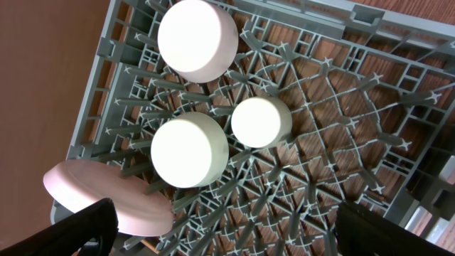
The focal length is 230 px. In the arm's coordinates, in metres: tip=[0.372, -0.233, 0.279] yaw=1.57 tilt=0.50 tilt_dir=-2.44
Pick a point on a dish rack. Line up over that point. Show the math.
Dish rack: at (350, 59)
Going straight down, the gripper lands at: (285, 142)
Offset right in the picture: about 0.086 m
Offset up in the picture: about 0.119 m
Picture right, in the arm's axes = (cos(yaw), sin(yaw)) = (cos(1.57), sin(1.57)) = (0.001, 1.000)
Picture up, in the arm's axes = (-sin(yaw), cos(yaw)) = (-1.000, 0.001)
Move = offset right * picture right + offset up * picture up = 0.086 * (0.001, 1.000) + 0.119 * (-1.000, 0.001) = (-0.119, 0.086) m
New position = tip + move = (0.372, -0.233) + (-0.119, 0.086) = (0.253, -0.147) m
Length of the move = sqrt((-0.119)^2 + 0.086^2) = 0.147 m
Lined up already (within 0.02 m)? 0.147 >= 0.02, so no
